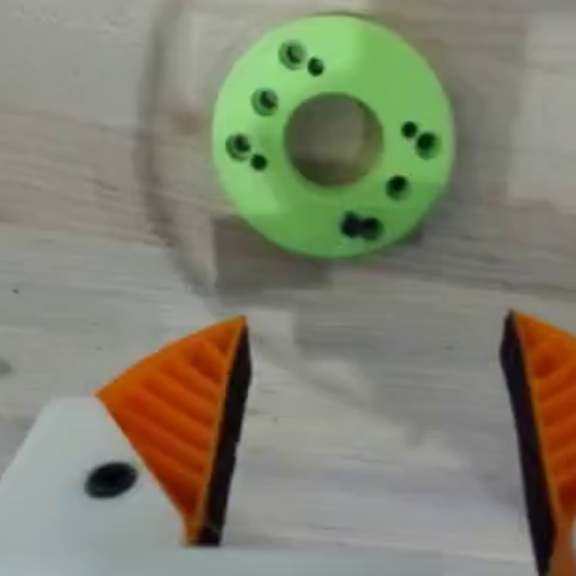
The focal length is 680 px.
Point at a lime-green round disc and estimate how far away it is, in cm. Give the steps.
Pixel: (325, 54)
Edges: (333, 15), (333, 256)
Span in the image = 256 - 15 = 241 px
Real span ≈ 8.5 cm
Distance from the camera = focal length * real span / span in the image = 680 * 8.5 / 241 = 24.0 cm
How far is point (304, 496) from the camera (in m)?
0.333
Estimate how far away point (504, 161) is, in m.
0.272
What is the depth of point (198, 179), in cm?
27.2
